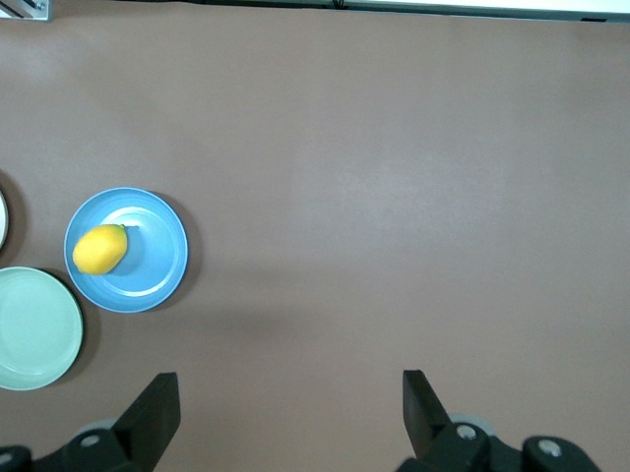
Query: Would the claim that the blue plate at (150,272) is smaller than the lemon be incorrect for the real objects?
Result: yes
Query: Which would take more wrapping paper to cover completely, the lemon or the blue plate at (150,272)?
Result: the blue plate
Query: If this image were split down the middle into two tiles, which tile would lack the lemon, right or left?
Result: right
